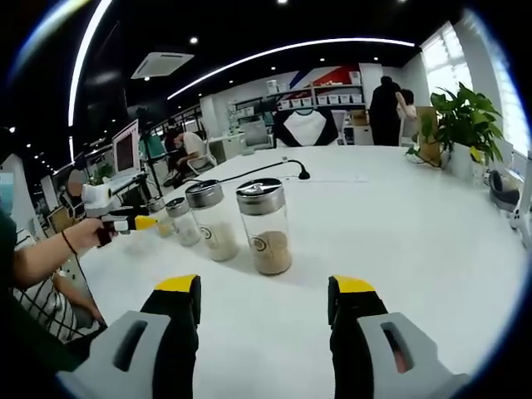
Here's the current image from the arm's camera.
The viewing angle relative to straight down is 65°.
